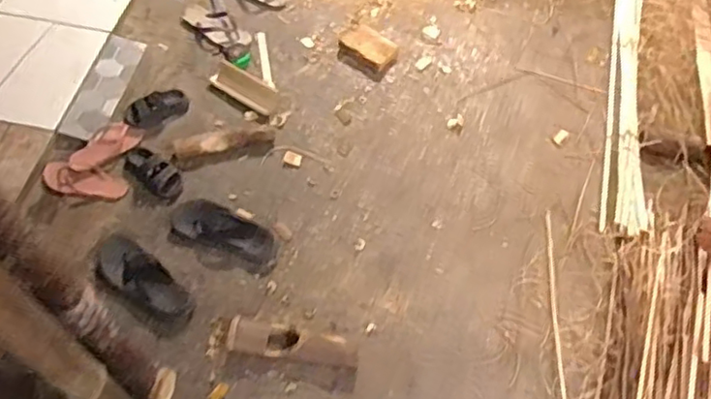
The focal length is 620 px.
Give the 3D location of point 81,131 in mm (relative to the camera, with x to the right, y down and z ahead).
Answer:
(-775, -193, 1758)

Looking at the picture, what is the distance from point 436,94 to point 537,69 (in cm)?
34.4

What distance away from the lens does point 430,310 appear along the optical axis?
59.73 inches

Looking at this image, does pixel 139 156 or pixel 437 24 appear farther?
pixel 437 24

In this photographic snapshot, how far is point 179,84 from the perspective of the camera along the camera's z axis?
6.086 feet

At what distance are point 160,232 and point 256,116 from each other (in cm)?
45.3

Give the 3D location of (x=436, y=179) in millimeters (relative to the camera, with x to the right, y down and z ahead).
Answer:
(229, -56, 1758)

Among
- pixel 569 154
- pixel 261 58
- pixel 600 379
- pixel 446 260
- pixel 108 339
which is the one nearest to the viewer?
pixel 108 339

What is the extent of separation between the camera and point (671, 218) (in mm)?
1626

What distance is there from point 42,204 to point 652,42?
1.901 meters

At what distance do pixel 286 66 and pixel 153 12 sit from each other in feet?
1.576

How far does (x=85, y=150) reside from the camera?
1704 millimetres

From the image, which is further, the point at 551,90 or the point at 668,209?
the point at 551,90

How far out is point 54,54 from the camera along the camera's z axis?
74.55 inches

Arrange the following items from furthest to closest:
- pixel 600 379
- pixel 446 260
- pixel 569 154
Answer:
pixel 569 154 > pixel 446 260 > pixel 600 379

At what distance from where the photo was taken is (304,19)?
2081mm

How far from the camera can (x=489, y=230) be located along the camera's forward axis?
1662mm

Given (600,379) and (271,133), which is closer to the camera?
(600,379)

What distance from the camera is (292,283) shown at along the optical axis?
1.563 m

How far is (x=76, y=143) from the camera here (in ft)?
5.700

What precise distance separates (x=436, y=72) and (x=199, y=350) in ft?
3.620

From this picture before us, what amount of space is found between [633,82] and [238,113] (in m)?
1.213

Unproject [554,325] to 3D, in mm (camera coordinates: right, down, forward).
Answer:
(482, 306, 1502)
